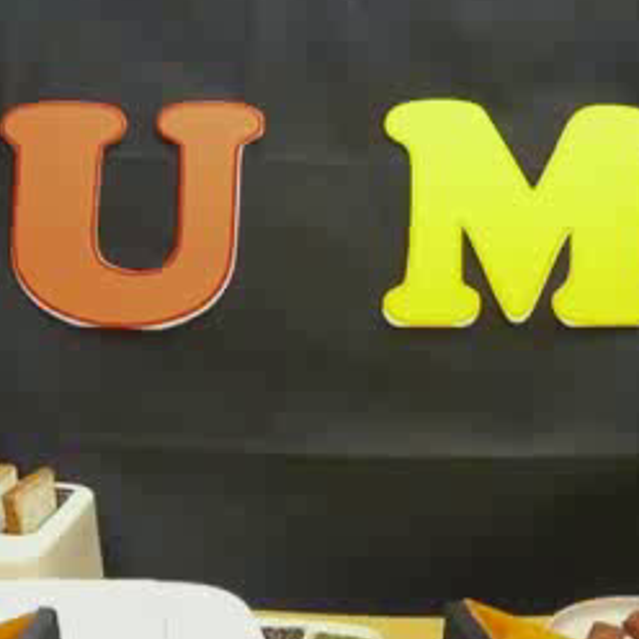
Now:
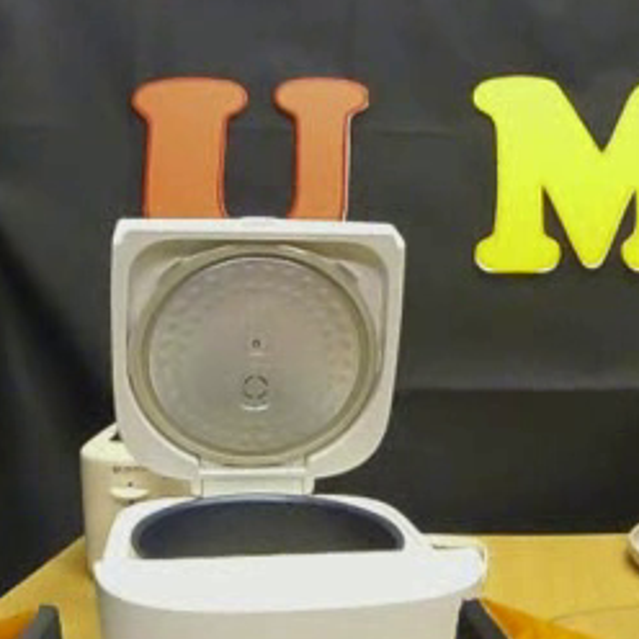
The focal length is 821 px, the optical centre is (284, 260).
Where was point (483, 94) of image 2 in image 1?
[397, 119]
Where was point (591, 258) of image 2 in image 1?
[516, 311]
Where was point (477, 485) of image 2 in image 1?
[376, 567]
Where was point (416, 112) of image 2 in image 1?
[319, 140]
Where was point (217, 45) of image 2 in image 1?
[97, 63]
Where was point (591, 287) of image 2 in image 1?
[515, 343]
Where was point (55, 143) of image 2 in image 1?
out of view
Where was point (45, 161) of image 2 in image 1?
out of view
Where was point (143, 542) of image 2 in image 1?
out of view
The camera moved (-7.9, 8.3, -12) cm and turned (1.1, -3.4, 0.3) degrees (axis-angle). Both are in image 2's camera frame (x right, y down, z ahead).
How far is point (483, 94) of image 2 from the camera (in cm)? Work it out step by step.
Match in image 1: (397, 119)
Lens distortion: too large to triangulate
Depth by eye ≈ 102.9 cm
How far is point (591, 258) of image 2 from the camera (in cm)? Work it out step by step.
Match in image 1: (516, 311)
Lens distortion: too large to triangulate
Depth by eye ≈ 99.7 cm
